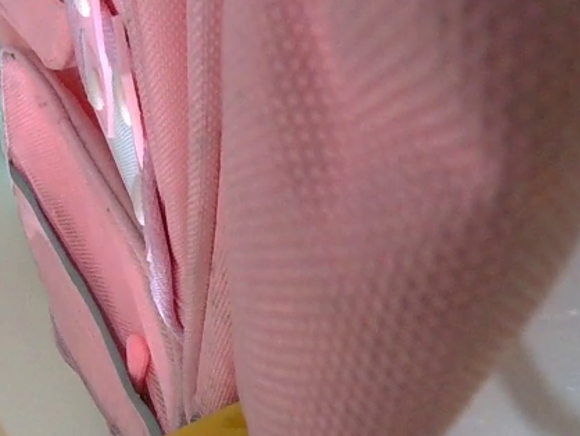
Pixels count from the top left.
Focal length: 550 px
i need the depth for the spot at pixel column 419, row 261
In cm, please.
about 5.3 cm
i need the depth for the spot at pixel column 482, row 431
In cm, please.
about 19.3 cm
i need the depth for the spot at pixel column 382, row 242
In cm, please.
about 5.5 cm
